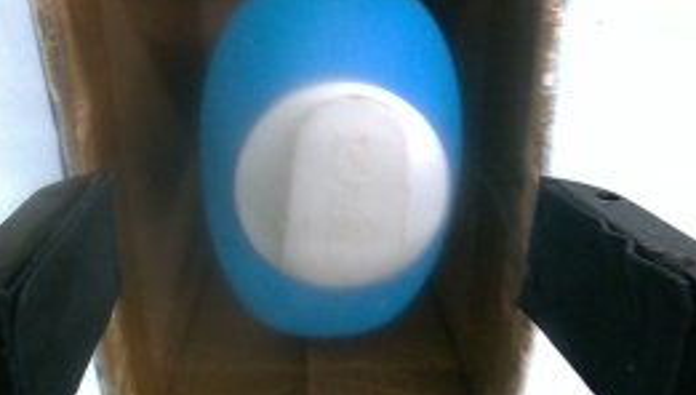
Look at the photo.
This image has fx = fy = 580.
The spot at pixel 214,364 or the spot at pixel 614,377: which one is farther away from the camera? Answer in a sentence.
The spot at pixel 214,364, it's more distant.
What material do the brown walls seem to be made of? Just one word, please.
Cardboard
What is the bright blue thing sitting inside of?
An open cardboard box
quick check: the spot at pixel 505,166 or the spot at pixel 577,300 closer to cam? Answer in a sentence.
That would be the spot at pixel 577,300.
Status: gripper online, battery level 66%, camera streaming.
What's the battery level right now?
66%
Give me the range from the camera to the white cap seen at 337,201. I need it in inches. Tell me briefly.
2.9 inches, roughly.
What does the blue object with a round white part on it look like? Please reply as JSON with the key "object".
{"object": "a bottle or container with a white cap, seen from above"}
